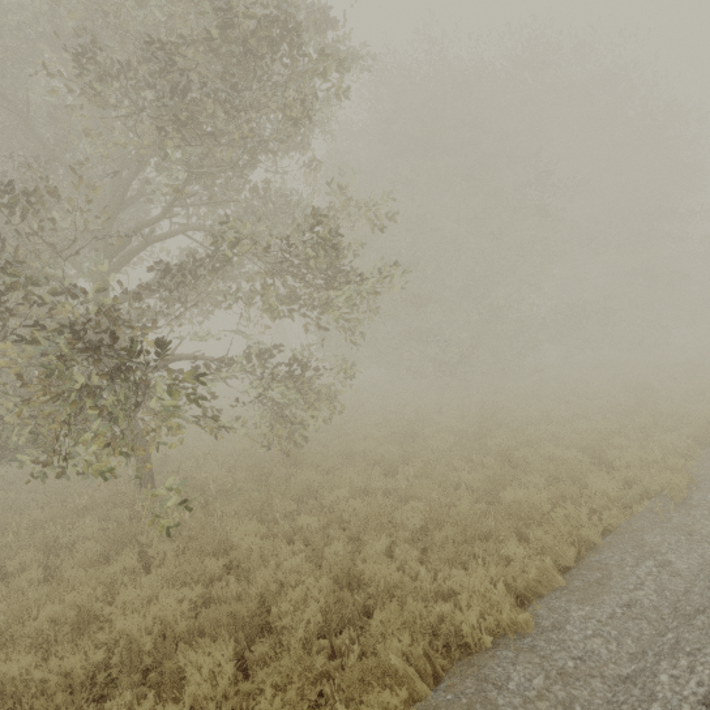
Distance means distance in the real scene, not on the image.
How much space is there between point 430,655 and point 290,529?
3.83m

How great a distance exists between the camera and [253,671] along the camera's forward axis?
4.59 m

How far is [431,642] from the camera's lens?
4.84m

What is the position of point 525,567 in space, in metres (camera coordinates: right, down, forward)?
(2.28, 2.84, 5.62)

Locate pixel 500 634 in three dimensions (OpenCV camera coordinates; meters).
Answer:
(1.52, 2.94, 4.39)

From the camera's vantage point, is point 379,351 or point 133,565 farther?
point 379,351

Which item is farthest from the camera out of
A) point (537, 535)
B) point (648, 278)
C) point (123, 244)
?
point (648, 278)

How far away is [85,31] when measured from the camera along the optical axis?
558 centimetres

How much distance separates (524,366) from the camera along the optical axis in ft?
71.3

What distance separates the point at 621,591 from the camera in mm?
4631

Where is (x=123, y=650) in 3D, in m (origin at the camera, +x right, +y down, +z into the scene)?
(-2.62, 3.35, 4.66)

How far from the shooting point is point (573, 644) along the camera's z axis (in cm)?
398

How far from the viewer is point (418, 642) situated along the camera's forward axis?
4.47 metres

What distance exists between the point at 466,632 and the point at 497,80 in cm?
2407

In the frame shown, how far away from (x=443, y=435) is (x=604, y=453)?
3795 mm

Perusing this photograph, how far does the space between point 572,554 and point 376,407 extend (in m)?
11.2

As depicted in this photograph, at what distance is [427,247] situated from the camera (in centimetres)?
1998

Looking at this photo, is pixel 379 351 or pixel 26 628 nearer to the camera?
pixel 26 628

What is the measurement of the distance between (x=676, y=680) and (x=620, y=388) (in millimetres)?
14569

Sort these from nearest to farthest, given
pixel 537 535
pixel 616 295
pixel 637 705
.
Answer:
1. pixel 637 705
2. pixel 537 535
3. pixel 616 295

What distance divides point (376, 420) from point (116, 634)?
34.7 feet

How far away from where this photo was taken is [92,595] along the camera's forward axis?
547 centimetres
